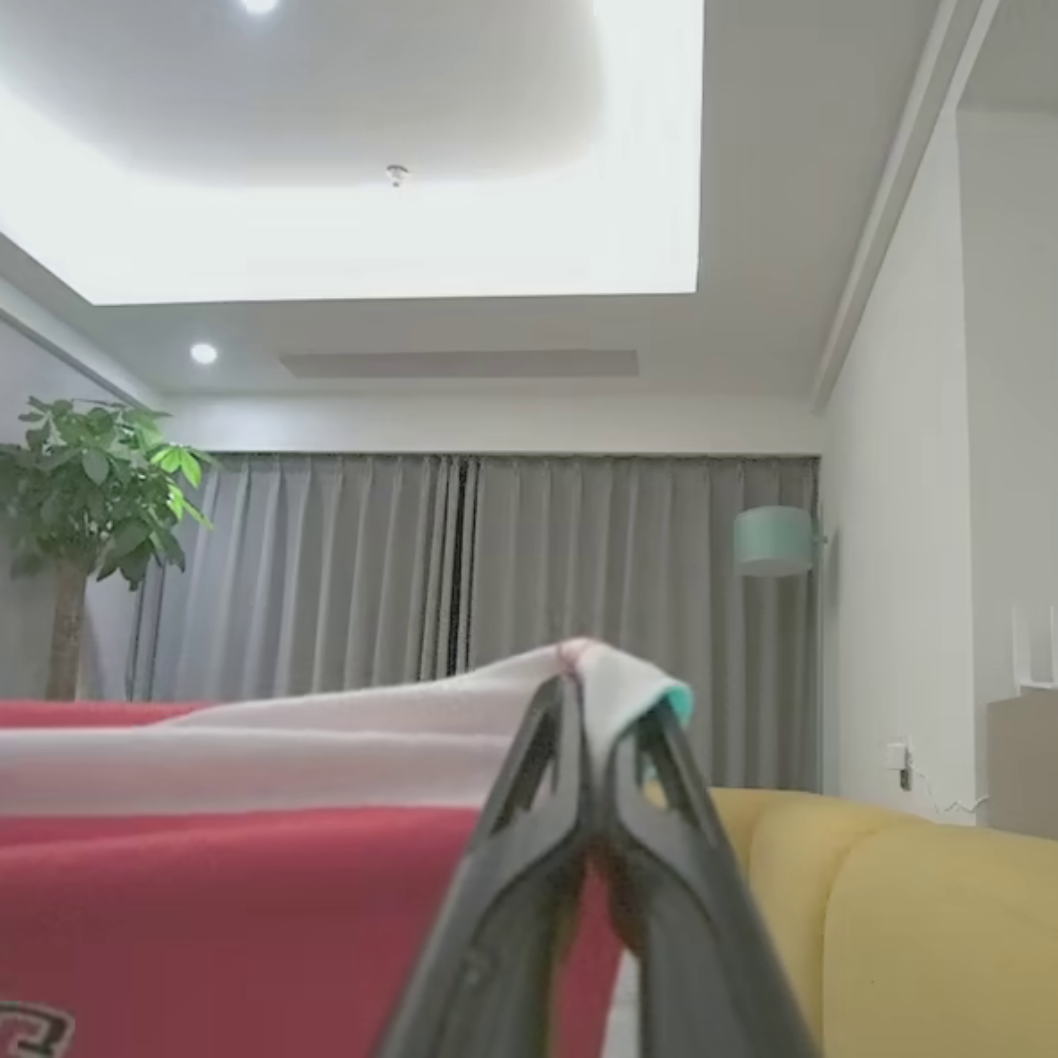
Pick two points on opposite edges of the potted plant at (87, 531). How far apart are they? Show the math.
Physical size ≈ 73.6 cm
Endpoints: (13, 565), (200, 481)
Apparent size = √((200 - 13)² + (565 - 481)²) = 205 px
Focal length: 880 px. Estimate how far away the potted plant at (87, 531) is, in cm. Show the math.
Distance from the camera = focal length × physical size / apparent size = 880 × 73.6 / 205 = 315.9 cm
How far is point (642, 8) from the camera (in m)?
1.929
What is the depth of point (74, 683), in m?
3.223
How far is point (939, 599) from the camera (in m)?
1.923
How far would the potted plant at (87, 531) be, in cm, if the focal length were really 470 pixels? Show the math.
Distance from the camera = focal length × physical size / apparent size = 470 × 73.6 / 205 = 168.7 cm
